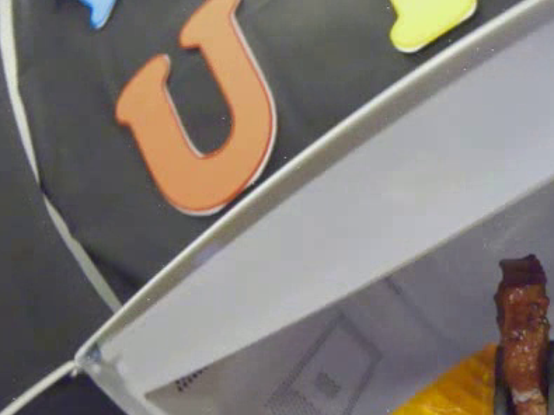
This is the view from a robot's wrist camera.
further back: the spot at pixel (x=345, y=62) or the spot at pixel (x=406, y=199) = the spot at pixel (x=345, y=62)
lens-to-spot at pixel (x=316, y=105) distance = 54.1 cm
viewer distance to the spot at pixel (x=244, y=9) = 57.7 cm
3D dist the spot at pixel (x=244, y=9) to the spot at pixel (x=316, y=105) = 19.9 cm
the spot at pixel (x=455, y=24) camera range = 43.9 cm
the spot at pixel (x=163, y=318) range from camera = 13.0 cm
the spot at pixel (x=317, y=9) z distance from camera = 52.6 cm
